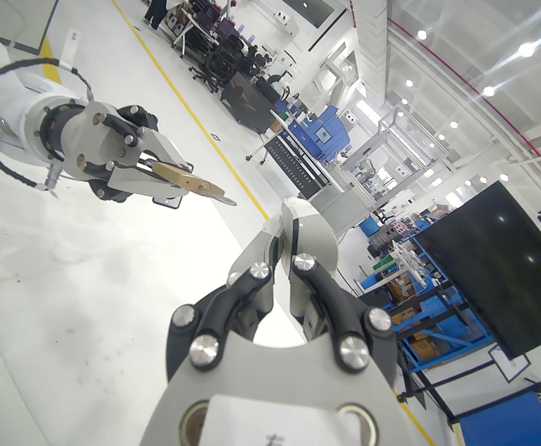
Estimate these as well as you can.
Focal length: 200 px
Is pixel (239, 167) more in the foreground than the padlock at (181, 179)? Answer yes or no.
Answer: no
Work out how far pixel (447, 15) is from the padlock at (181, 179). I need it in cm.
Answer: 596.0 centimetres
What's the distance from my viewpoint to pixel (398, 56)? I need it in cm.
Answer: 465.9 centimetres
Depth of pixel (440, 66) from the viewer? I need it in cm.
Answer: 402.2 centimetres
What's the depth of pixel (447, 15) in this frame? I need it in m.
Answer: 3.131 metres
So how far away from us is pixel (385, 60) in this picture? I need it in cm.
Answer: 484.4 centimetres
